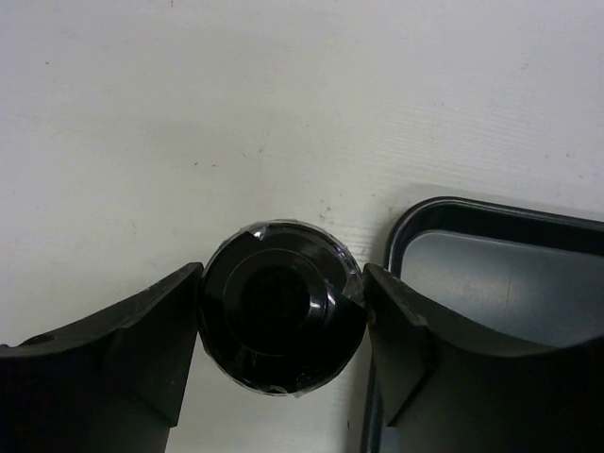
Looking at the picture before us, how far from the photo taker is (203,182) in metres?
0.237

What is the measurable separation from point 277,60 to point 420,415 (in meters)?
0.239

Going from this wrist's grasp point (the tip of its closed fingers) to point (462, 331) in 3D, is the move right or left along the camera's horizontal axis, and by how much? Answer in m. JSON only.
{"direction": "right", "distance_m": 0.040}

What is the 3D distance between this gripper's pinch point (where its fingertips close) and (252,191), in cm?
10.0

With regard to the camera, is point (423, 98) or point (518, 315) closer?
point (518, 315)

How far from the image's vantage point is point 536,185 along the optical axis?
243 millimetres

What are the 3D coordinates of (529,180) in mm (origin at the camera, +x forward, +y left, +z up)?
(243, -157, 34)

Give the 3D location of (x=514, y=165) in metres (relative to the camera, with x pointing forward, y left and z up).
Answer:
(0.245, -0.147, 0.044)

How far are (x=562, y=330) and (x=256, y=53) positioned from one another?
0.885ft

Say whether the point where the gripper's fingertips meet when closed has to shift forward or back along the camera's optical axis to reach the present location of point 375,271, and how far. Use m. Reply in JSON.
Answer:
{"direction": "back", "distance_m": 0.019}

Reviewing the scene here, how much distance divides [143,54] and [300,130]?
12.2 centimetres

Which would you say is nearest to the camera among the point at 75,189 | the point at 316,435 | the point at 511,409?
the point at 511,409

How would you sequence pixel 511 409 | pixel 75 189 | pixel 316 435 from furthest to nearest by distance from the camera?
pixel 75 189 → pixel 316 435 → pixel 511 409

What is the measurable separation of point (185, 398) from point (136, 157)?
15.4 centimetres

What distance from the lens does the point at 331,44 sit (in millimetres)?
257

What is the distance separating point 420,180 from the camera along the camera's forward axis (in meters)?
0.241

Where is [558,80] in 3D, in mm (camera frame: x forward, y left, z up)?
(257, -186, 107)

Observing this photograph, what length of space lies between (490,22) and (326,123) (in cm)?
14.5

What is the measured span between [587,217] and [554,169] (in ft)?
0.124

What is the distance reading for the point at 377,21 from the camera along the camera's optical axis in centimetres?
26.2

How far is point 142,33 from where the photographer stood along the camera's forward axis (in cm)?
25.6

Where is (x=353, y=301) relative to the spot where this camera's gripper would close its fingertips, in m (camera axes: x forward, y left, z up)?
(-0.029, -0.024, -0.006)

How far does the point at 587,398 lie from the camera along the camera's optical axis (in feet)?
0.126

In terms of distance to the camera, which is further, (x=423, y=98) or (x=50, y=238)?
(x=423, y=98)

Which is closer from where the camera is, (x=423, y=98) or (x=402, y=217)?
(x=402, y=217)

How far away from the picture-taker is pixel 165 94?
248 mm

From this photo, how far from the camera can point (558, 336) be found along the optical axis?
0.740ft
